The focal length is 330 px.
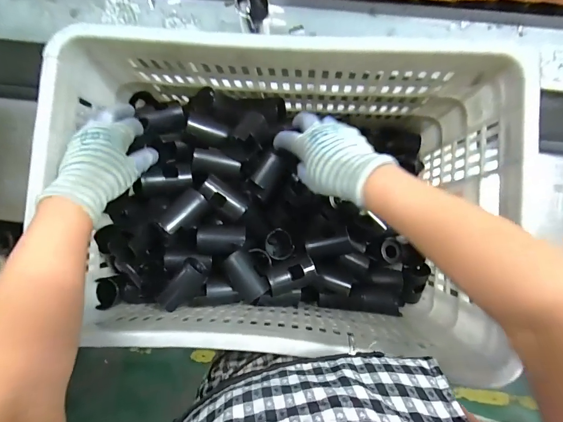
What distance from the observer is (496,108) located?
0.379 meters

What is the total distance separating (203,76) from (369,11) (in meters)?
0.247

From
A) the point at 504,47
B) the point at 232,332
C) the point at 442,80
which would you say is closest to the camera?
the point at 232,332

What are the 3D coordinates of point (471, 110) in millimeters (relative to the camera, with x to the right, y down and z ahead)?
(248, -131, 432)

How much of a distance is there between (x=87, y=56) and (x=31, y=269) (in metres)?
0.261

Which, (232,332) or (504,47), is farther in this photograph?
(504,47)

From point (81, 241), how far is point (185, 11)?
14.01 inches

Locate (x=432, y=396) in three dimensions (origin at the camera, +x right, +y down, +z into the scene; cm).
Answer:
(10.9, 13.4, 23.9)

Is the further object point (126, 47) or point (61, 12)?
point (61, 12)

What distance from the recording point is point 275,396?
0.237m

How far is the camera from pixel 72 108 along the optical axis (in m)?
0.396

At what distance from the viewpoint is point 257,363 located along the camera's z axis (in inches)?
17.00

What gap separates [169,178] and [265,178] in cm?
12.8

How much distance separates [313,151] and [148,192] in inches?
8.72

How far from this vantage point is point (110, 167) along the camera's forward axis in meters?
0.361

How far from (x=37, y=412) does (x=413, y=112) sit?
551mm

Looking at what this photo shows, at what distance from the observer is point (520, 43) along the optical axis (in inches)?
17.40

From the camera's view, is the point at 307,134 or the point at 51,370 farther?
the point at 307,134

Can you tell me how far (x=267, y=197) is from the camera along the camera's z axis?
46.7 cm

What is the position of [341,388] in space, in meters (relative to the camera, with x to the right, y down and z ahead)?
(0.043, 0.126, 0.235)

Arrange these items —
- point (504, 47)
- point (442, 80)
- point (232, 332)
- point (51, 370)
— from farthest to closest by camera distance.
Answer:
point (504, 47) → point (442, 80) → point (232, 332) → point (51, 370)

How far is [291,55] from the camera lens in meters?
0.378

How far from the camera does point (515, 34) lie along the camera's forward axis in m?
0.442
